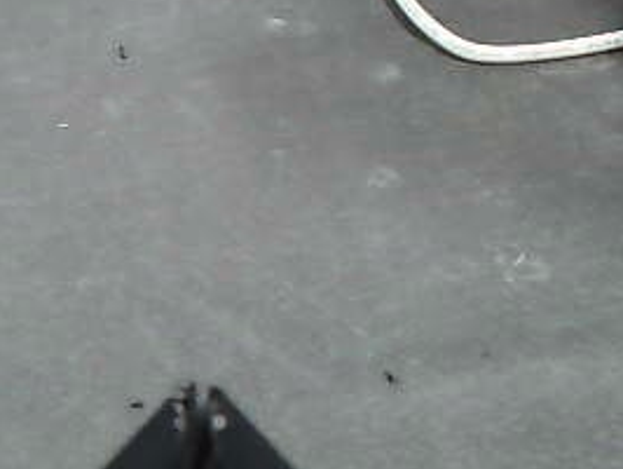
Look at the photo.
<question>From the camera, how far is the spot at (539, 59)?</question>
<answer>roughly 18.5in</answer>
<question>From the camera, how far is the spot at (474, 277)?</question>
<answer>roughly 13.7in</answer>
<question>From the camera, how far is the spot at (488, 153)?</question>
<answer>roughly 16.2in</answer>
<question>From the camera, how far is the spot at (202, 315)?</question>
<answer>roughly 13.4in</answer>
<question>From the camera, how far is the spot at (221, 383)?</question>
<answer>roughly 12.3in</answer>
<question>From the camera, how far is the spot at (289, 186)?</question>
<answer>roughly 15.7in</answer>
